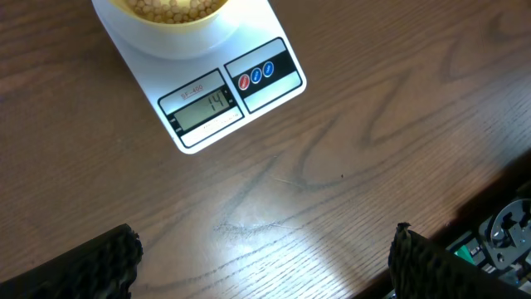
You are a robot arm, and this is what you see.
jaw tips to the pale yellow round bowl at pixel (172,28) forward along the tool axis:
0.156 meters
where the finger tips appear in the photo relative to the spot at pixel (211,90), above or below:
below
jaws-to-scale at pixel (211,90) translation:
left 0.056 meters, up 0.007 meters, forward 0.195 meters
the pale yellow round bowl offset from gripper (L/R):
left 0.073 meters
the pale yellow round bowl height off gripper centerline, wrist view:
up 0.065 meters
